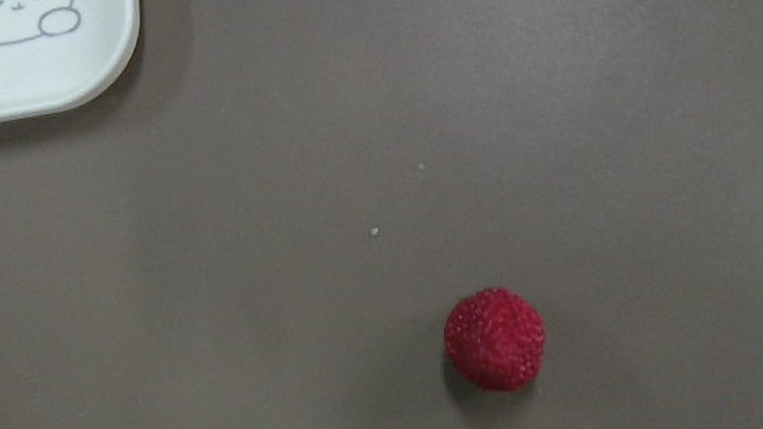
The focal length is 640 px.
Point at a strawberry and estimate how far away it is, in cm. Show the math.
Location: (495, 338)
Edges: (494, 288), (494, 391)
Size in the image = 391 - 288 = 103 px
True size ≈ 3.1 cm
Distance from the camera = focal length · true size / size in the image = 640 · 3.1 / 103 = 19.3 cm
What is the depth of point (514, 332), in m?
0.193
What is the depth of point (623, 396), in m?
0.211
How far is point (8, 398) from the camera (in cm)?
23.4
